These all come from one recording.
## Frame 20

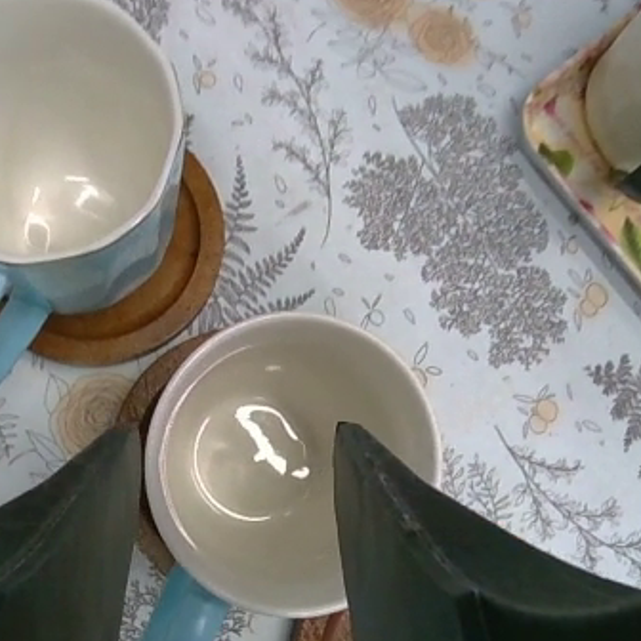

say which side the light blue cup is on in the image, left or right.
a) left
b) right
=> a
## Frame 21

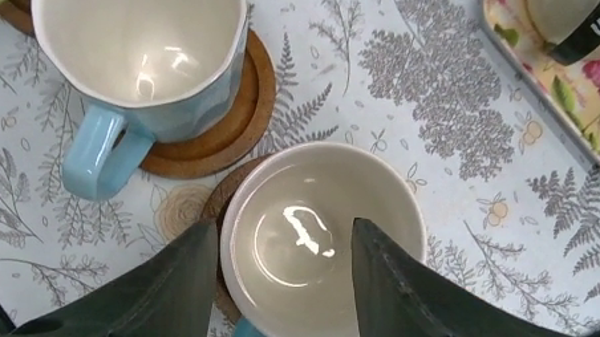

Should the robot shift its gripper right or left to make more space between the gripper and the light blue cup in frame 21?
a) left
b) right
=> b
